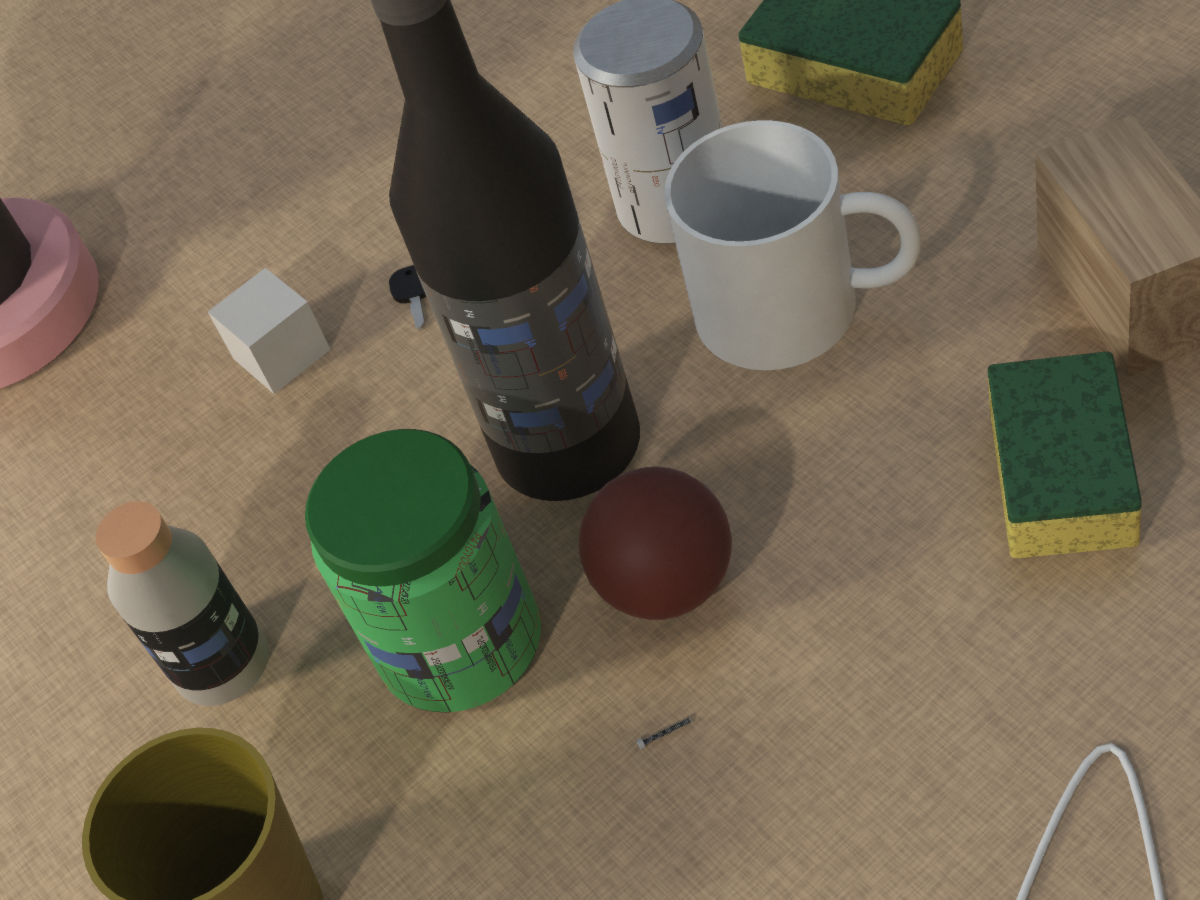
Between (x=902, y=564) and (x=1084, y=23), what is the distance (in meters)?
0.374

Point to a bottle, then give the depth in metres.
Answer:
(181,605), 0.831 metres

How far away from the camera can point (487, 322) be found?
2.687 ft

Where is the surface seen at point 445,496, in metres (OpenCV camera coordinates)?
(-0.065, 0.020, 0.785)

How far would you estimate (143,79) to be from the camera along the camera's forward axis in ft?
3.918

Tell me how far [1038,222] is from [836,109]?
0.158 metres

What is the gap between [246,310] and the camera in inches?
39.06

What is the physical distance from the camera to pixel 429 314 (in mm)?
1019

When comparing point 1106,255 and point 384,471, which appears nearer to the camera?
point 384,471

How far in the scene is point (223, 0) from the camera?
1.228 meters

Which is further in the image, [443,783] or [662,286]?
[662,286]

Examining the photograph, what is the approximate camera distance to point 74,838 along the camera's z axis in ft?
2.831

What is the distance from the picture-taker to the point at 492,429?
0.894m

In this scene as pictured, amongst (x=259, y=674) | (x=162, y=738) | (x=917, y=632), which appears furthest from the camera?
(x=259, y=674)

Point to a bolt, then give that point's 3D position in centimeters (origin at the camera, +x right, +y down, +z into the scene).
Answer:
(662,733), at (2.8, 12.6, 83.1)

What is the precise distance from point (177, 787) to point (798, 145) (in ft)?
1.392

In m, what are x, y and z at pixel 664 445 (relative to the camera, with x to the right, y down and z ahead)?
(0.032, -0.002, 0.932)

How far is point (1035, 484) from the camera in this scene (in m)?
0.833

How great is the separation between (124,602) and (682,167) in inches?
13.31
